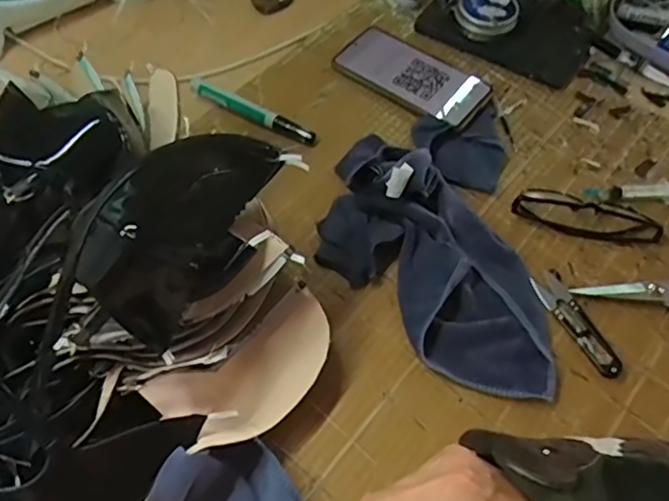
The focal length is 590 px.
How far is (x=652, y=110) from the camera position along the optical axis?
64.8 centimetres

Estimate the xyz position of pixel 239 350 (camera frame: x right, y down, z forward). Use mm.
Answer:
(-74, 78, 464)

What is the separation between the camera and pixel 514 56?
2.123 ft

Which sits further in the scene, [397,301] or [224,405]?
[397,301]

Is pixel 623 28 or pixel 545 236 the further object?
pixel 623 28

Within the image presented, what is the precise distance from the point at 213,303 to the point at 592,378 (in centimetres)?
30.5

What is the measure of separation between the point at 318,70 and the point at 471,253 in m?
0.27

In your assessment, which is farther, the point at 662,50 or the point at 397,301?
the point at 662,50

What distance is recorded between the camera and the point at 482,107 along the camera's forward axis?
0.60 metres

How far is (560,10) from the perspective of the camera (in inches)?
26.52

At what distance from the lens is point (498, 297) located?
0.50 m

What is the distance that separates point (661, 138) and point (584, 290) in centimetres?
22.8

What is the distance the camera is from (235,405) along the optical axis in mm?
437

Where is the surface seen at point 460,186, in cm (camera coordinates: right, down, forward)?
(12.1, -6.2, 56.9)

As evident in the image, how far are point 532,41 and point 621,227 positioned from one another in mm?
230

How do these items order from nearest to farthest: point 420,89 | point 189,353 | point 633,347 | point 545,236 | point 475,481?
1. point 475,481
2. point 189,353
3. point 633,347
4. point 545,236
5. point 420,89

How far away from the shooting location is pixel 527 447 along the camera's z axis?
0.31 m

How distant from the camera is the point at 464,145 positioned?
0.59 metres

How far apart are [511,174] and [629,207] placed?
0.11 m

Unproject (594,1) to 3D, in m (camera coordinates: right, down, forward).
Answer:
(0.291, -0.280, 0.667)

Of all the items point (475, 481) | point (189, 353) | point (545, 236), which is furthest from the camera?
point (545, 236)

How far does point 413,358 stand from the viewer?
0.48 metres

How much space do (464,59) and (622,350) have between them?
13.88 inches
